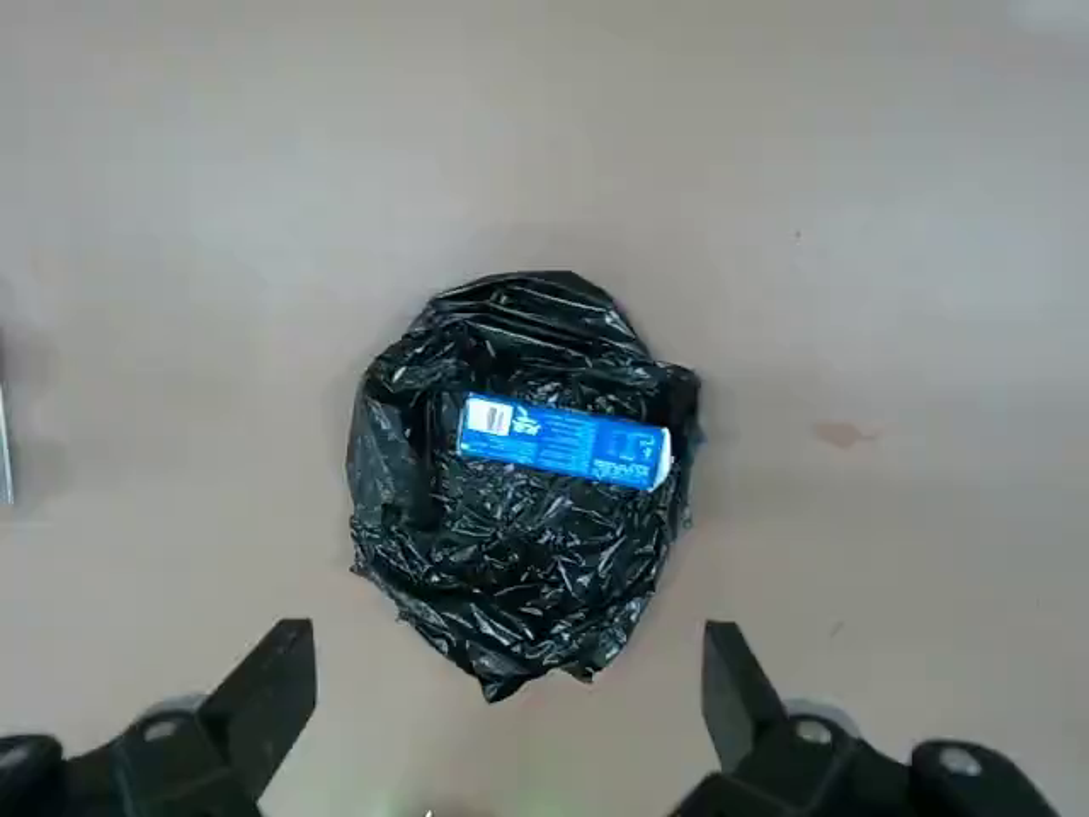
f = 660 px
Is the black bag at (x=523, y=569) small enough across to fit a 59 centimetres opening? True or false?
True

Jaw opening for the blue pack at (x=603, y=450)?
About 5.5 centimetres across.

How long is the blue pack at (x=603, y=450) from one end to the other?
That's around 18.6 centimetres.

